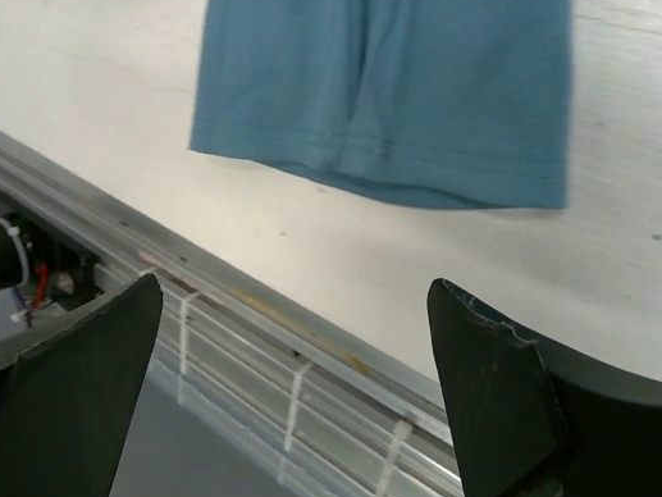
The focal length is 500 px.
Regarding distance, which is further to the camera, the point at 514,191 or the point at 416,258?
the point at 416,258

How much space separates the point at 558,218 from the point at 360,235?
90 mm

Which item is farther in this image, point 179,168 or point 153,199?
point 153,199

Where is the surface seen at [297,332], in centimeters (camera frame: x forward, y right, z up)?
(30.2, -2.0, -5.0)

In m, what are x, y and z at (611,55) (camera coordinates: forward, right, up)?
(0.168, 0.094, 0.065)

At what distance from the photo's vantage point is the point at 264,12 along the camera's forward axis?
0.765ft

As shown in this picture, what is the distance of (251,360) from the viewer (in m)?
0.324

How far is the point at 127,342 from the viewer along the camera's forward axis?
0.123 m

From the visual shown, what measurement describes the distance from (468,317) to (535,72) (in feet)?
0.347

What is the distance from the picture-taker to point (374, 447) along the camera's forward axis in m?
0.283

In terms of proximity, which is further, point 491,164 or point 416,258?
point 416,258

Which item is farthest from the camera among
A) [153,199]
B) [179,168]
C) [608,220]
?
[153,199]

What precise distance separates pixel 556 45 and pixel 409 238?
98mm

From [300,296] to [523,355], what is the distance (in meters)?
0.196

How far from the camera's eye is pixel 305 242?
0.873 ft

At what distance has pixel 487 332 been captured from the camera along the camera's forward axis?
10.3 cm

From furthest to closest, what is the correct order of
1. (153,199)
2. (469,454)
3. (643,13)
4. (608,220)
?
(153,199)
(608,220)
(643,13)
(469,454)

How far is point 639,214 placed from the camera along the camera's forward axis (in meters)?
0.176

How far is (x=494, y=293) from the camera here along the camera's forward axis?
0.214 meters

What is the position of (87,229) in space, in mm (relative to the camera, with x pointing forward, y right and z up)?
(411, -204, 15)

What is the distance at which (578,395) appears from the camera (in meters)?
0.070

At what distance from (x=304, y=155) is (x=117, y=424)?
5.93 inches

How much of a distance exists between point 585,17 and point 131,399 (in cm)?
18.5
